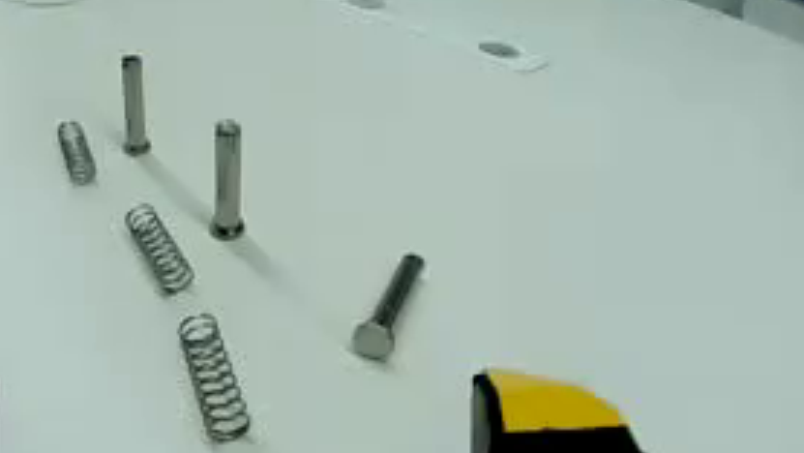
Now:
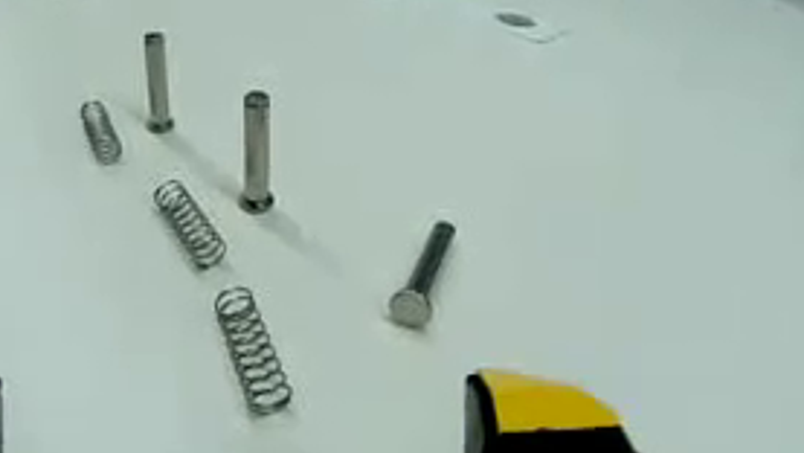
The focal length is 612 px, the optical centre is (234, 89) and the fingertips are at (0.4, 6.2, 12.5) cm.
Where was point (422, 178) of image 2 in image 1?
[394, 209]
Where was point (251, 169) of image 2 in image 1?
[222, 196]
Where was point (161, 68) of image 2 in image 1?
[137, 91]
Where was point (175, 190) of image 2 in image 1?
[146, 214]
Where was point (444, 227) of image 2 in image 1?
[413, 260]
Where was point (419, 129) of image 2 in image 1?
[394, 159]
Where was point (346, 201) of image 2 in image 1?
[318, 230]
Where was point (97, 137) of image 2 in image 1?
[72, 157]
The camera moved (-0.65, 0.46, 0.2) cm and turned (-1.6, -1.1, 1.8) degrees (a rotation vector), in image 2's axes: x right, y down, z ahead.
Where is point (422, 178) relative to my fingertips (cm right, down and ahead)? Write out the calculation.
Match in image 1: (394, 209)
Lens distortion: too large to triangulate
Depth by eye ≈ 30.7 cm
Right of the camera ≈ 9.8 cm
Down from the camera ≈ 4.7 cm
From the fingertips = (right, down, depth) - fingertips = (9.8, 4.7, 30.7) - (0.4, 6.2, 12.5) = (9.4, -1.5, 18.2) cm
If I closed now, would that point be between the fingertips? no
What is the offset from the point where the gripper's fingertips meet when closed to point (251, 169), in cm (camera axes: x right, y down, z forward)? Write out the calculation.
Match in image 1: (222, 196)
Lens distortion: small
With the camera's turn undone = (222, 196) rotated by (1.6, 1.1, -1.8) degrees = (237, 179)
Shift in x = 237 - 251 = -14 px
Pixels from centre = 237 - 234 = 3 px
Depth = (focal length × move right - pixels from centre × move ahead) / shift = (612 × (-0.65) - 3 × 0.2) / (-14) = (-397.8 - 0.6) / (-14) = -398.4 / (-14) = 28.5 cm
Right of the camera = (x - centre x) × depth / focal length = (251 - 234) × 28.5 / 612 = 0.8 cm
Down from the camera = (y - centre y) × depth / focal length = (169 - 89) × 28.5 / 612 = 3.7 cm
From the fingertips = (right, down, depth) - fingertips = (0.8, 3.7, 28.5) - (0.4, 6.2, 12.5) = (0.4, -2.5, 16.0) cm
If I closed now, would that point be between the fingertips? no
